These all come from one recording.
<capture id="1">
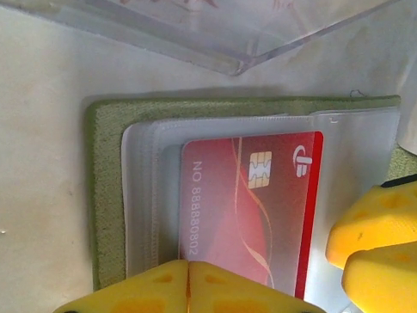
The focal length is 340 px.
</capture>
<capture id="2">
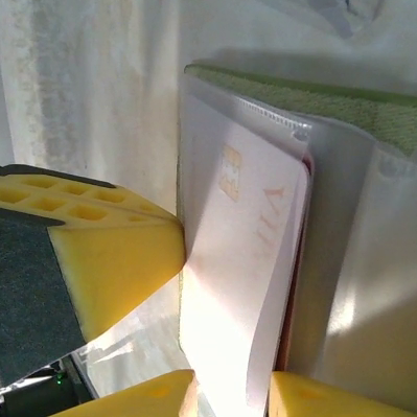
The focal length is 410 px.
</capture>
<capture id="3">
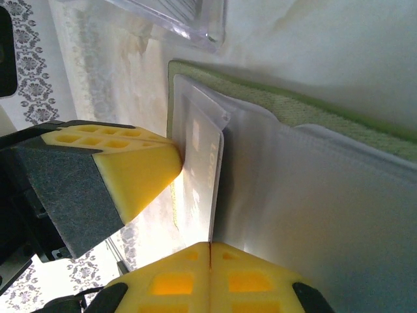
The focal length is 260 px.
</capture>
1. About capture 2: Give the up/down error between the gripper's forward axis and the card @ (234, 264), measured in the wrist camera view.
Up: 0.016 m
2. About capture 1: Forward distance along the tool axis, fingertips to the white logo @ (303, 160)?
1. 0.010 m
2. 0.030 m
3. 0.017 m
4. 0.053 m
2.
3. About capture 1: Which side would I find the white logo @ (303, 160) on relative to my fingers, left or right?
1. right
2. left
1.
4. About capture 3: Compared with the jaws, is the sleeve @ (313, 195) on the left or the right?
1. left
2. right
2.
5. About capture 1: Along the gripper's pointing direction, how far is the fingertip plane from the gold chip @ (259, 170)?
0.018 m
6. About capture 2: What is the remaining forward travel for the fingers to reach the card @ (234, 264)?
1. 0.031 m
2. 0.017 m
1.
